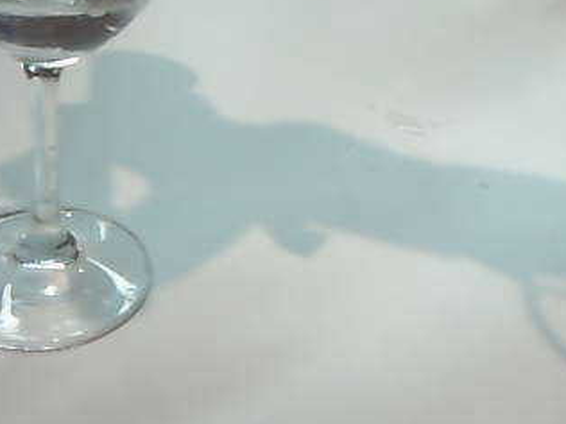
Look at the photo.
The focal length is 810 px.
Say the depth of the spot at pixel (x=308, y=271).
Answer:
Around 329 millimeters.
What's the camera's distance to the spot at pixel (x=446, y=72)?
Answer:
The depth is 492 millimeters.
From where this photo was taken, how far away is the spot at pixel (x=380, y=76)?
Answer:
476 millimeters, roughly.
Who's farther from the camera here, the spot at pixel (x=511, y=378) or the spot at pixel (x=8, y=163)?
Answer:
the spot at pixel (x=8, y=163)
I want to know how far the spot at pixel (x=418, y=412) is from the camera.
Answer:
Its depth is about 280 millimeters.
